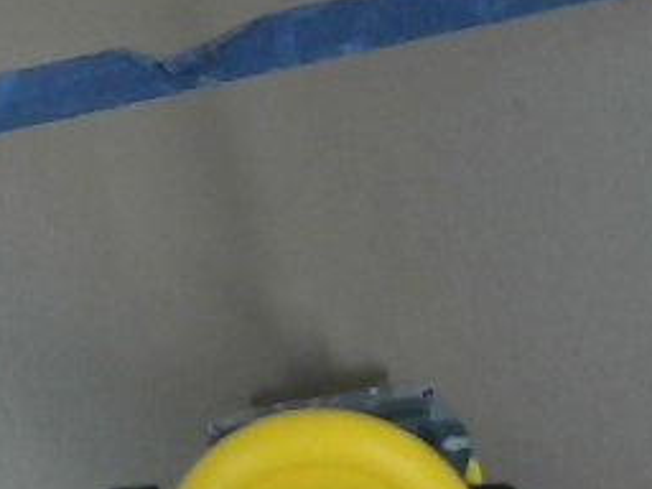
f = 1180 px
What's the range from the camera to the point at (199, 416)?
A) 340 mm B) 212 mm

B) 212 mm

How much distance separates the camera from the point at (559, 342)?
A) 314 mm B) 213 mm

B) 213 mm

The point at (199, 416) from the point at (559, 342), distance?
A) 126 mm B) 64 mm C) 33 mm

B) 64 mm

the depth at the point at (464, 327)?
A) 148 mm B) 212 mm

B) 212 mm

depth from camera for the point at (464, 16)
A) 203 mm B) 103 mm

A) 203 mm

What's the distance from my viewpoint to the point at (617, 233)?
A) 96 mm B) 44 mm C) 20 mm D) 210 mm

D) 210 mm

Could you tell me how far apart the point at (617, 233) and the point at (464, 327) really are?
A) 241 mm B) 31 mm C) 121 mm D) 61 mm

B) 31 mm

